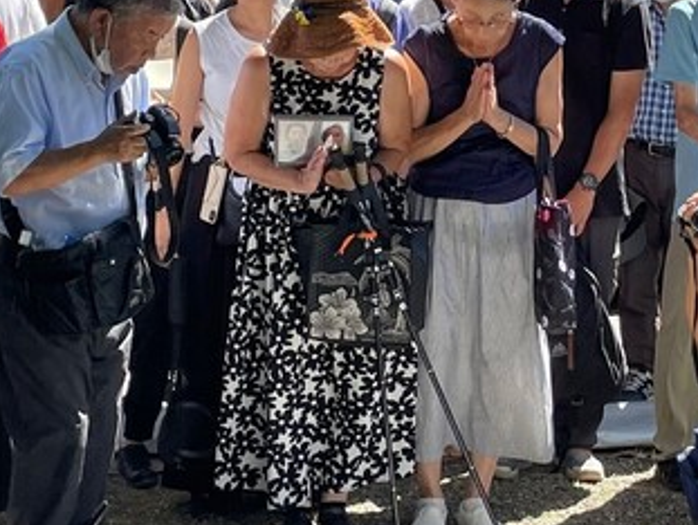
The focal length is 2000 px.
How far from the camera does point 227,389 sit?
571cm

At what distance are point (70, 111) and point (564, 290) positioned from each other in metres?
1.51

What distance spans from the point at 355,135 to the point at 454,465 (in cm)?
156

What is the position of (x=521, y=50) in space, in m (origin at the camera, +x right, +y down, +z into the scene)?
(0.48, -0.59, 5.58)

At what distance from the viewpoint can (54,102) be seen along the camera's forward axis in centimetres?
492

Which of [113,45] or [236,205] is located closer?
[113,45]

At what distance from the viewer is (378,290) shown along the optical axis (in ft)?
17.3

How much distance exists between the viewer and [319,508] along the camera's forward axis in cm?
575

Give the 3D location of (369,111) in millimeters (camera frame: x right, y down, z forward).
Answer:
(55, -413, 5443)

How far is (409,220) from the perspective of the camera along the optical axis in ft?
18.1

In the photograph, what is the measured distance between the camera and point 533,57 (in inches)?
220

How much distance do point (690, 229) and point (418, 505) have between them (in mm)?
1261

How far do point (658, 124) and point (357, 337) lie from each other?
2.10m

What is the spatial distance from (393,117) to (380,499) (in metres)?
1.40

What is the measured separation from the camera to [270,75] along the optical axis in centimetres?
540

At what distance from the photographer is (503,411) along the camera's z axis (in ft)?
18.8

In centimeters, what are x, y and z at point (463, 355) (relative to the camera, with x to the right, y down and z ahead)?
(33, 27, 572)

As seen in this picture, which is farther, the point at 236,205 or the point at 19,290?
the point at 236,205

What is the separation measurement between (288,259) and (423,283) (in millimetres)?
387

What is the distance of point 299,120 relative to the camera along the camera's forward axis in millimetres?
5366
